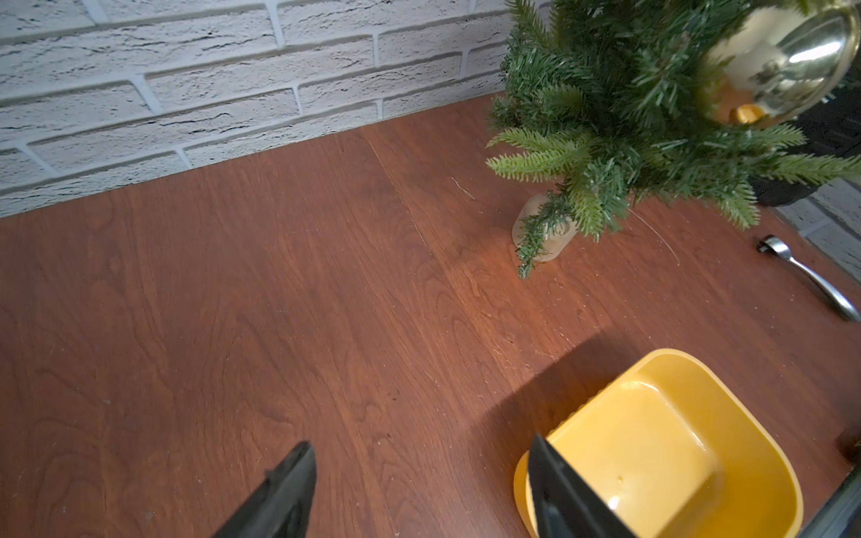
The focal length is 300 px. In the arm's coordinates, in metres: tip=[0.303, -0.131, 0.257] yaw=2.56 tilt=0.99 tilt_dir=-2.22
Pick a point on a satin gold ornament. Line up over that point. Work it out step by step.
Satin gold ornament: pixel (772, 68)
Going straight down, the gripper lands at: (401, 456)
Gap right in the image ~ 0.166 m
Gap up in the image ~ 0.150 m
Image right, in the arm's axes = (cos(yaw), sin(yaw)) = (cos(2.56), sin(2.56)) = (-0.836, 0.549)
Image up, in the arm's axes = (-sin(yaw), cos(yaw)) = (-0.549, -0.836)
Move = gap right * image right + gap up * image up = 0.166 * (-0.836, 0.549) + 0.150 * (-0.549, -0.836) = (-0.221, -0.034) m
Goal = tip + move = (0.303, -0.131) + (-0.221, -0.034) = (0.082, -0.165) m
Length of the move = sqrt((-0.221)**2 + (-0.034)**2) = 0.224 m
Lined up before moving (within 0.02 m)? 0.224 >= 0.02, so no
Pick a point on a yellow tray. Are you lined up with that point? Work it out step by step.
Yellow tray: pixel (665, 443)
Going straight down, the gripper lands at: (401, 456)
Gap right in the image ~ 0.293 m
Gap up in the image ~ 0.009 m
Image right, in the arm's axes = (cos(yaw), sin(yaw)) = (cos(2.56), sin(2.56)) = (-0.836, 0.549)
Image up, in the arm's axes = (-sin(yaw), cos(yaw)) = (-0.549, -0.836)
Move = gap right * image right + gap up * image up = 0.293 * (-0.836, 0.549) + 0.009 * (-0.549, -0.836) = (-0.250, 0.153) m
Goal = tip + move = (0.303, -0.131) + (-0.250, 0.153) = (0.053, 0.022) m
Length of the move = sqrt((-0.250)**2 + 0.153**2) = 0.293 m
Lined up (within 0.02 m)? 0.293 >= 0.02, so no
